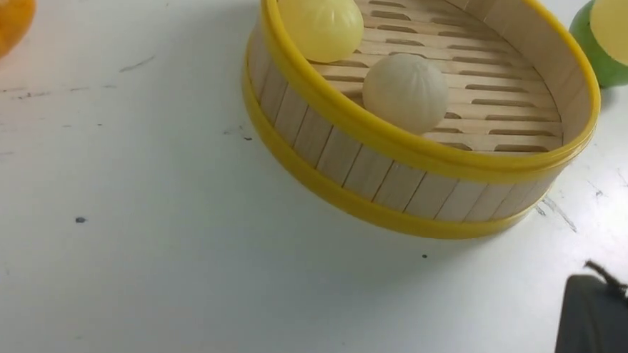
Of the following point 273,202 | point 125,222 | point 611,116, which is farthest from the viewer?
point 611,116

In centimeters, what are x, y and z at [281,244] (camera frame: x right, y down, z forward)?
(-1.7, 3.5, 33.9)

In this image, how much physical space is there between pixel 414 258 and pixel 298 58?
0.417ft

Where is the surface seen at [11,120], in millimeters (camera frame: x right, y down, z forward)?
(-153, -29, 344)

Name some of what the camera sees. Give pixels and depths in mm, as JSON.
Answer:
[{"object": "basket", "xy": [407, 142], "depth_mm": 324}]

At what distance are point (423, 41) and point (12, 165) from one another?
0.274 meters

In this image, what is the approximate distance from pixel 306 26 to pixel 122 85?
111 millimetres

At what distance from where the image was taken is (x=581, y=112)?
0.412 meters

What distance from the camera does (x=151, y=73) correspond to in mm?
395

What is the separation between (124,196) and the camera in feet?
1.091

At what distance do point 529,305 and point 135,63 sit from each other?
0.271m

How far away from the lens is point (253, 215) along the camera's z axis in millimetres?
346

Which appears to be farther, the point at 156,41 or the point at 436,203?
the point at 156,41

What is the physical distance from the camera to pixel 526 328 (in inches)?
13.61

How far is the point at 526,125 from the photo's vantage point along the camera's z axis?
42.2 centimetres

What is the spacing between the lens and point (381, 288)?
0.338 m

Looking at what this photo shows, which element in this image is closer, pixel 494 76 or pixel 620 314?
pixel 620 314

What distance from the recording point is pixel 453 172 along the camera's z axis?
1.087 feet
